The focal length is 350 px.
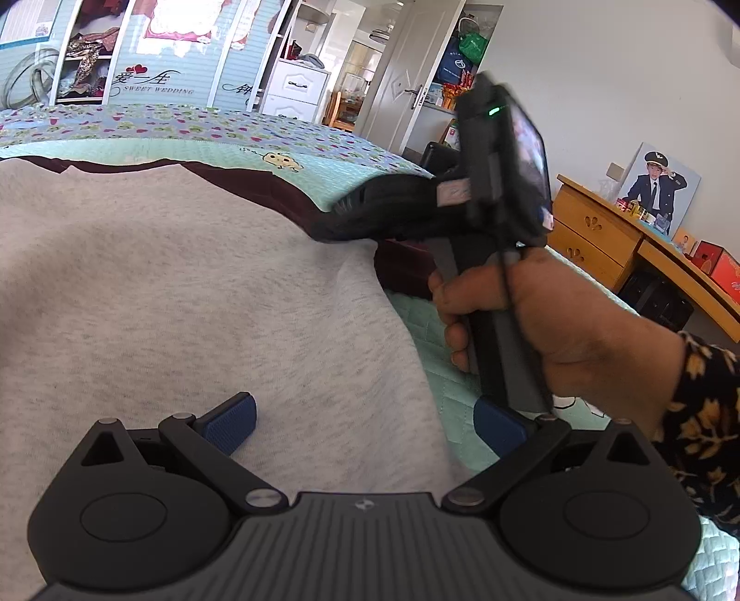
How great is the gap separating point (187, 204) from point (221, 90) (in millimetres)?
2049

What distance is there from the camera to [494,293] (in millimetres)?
156

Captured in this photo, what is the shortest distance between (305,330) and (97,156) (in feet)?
1.459

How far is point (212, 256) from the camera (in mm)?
189

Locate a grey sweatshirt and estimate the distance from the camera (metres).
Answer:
(184, 287), 0.159 metres

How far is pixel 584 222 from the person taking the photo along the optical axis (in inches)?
45.52

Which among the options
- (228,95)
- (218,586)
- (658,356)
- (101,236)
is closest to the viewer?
(218,586)

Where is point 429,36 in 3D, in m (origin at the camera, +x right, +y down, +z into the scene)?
(0.517, -2.205, 2.033)

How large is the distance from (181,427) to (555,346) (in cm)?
14.9

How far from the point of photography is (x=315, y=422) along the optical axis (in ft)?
0.458

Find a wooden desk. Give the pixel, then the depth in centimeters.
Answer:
(615, 241), 105.4 centimeters

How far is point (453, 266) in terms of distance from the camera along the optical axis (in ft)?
0.589

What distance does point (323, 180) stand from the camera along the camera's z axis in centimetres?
51.4

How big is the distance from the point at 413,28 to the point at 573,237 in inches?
93.76

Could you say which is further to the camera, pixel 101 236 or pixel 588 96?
pixel 588 96

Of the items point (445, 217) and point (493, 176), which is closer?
point (493, 176)

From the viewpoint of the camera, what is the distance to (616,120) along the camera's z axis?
51.36 inches

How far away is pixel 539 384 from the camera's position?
0.155 meters

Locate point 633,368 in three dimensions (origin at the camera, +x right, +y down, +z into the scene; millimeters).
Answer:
(125, 25, 122)
